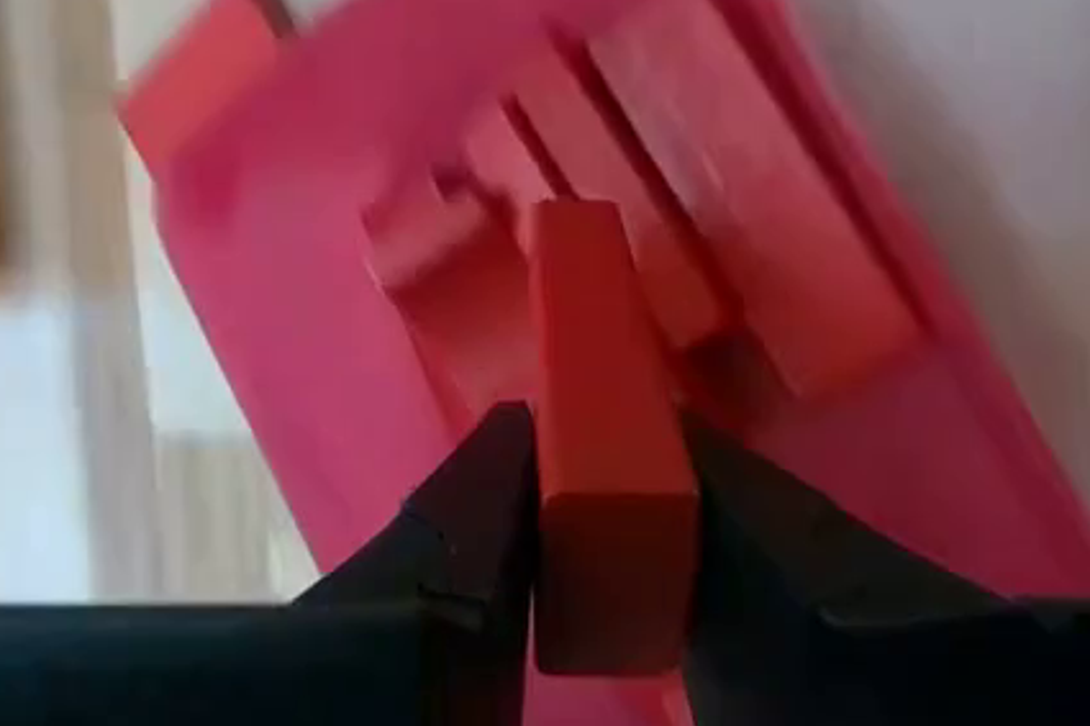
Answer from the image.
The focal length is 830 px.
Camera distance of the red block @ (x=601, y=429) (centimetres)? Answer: about 8.4 centimetres
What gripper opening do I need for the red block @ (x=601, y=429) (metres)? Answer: about 0.014 metres
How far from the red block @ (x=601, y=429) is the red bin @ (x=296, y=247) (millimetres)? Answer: about 163 millimetres
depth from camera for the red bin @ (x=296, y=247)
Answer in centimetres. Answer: about 23.0 centimetres
